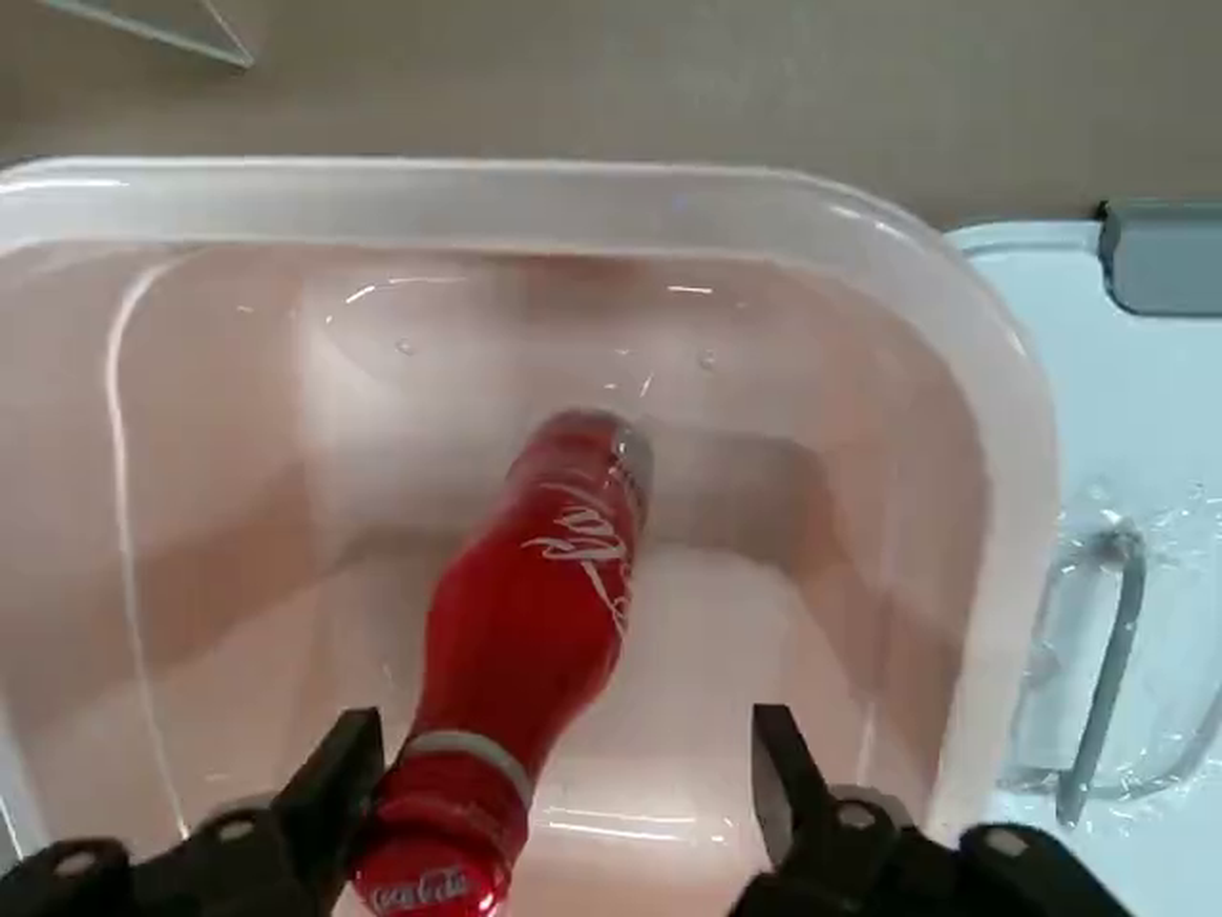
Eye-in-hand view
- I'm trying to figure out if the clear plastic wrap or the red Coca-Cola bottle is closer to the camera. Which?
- the red Coca-Cola bottle
